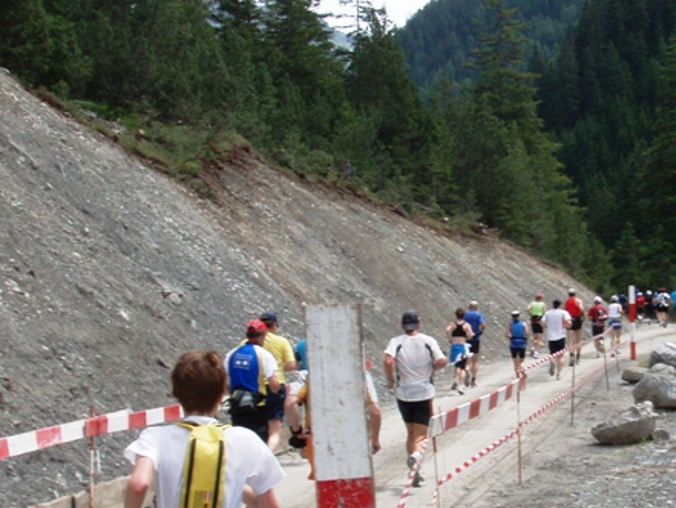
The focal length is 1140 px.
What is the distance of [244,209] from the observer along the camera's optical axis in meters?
30.3

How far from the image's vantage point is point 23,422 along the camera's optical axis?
15463mm

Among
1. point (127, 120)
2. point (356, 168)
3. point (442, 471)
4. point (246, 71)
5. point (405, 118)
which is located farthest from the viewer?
point (405, 118)

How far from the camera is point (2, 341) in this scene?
1673cm

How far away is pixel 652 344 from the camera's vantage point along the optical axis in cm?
3386

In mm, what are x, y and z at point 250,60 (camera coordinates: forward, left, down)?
(54817, 3995, -9018)

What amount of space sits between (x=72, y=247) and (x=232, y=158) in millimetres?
11775

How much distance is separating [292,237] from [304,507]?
1883cm

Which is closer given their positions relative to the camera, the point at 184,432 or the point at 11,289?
the point at 184,432

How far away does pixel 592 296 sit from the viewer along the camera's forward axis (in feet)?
165

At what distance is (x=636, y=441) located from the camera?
1668 cm

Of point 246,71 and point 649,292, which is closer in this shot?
point 246,71

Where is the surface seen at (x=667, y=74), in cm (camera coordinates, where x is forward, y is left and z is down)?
(7424, -2187, -1198)

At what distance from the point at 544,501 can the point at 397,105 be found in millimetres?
47584

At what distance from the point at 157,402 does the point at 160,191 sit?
9.25m

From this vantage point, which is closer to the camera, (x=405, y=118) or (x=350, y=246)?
(x=350, y=246)

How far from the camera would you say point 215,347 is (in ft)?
70.2

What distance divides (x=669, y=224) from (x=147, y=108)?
43.5 meters

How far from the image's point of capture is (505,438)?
17.0 m

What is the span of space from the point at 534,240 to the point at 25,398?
139 feet

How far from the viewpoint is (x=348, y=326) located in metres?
3.59

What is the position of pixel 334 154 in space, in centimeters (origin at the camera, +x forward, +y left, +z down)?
(4185, 7, -360)

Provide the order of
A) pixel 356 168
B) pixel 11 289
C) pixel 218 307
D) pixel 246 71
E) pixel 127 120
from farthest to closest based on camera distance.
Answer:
1. pixel 246 71
2. pixel 356 168
3. pixel 127 120
4. pixel 218 307
5. pixel 11 289
